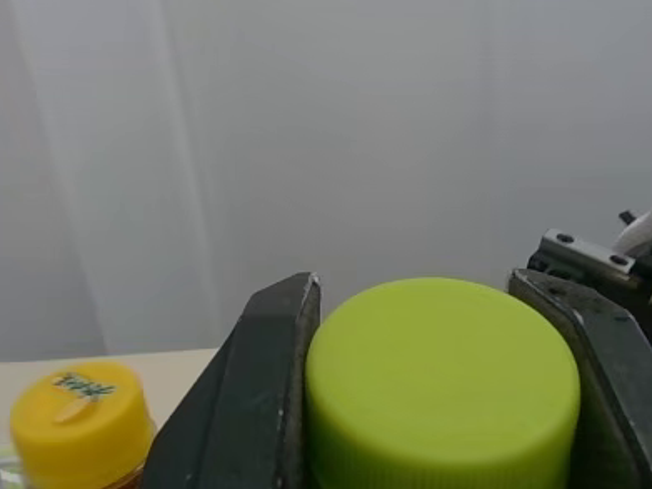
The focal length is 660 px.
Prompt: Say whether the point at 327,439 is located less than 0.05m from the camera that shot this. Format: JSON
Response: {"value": false}

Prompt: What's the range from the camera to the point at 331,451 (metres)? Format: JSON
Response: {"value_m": 0.072}

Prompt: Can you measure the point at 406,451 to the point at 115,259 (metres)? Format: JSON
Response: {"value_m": 0.934}

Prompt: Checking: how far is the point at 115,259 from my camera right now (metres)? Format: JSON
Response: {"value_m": 0.949}

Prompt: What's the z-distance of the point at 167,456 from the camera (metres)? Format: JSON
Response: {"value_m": 0.064}

